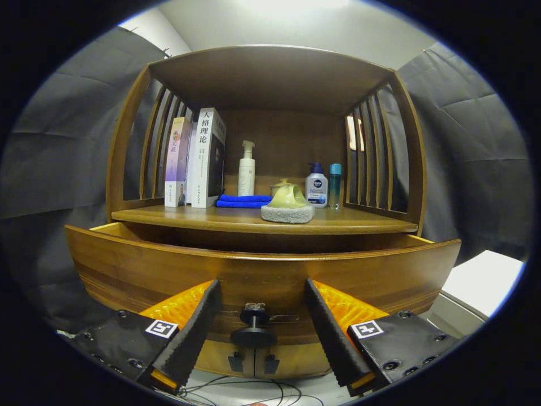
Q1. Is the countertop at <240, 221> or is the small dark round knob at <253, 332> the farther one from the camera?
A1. The countertop

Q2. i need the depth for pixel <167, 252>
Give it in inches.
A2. Roughly 5.4 inches

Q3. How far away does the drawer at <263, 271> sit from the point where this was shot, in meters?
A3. Roughly 0.139 meters

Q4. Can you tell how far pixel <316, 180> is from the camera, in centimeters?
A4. Roughly 48.5 centimeters

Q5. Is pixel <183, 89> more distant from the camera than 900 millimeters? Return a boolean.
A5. False

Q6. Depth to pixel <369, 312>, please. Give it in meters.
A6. Roughly 0.080 meters

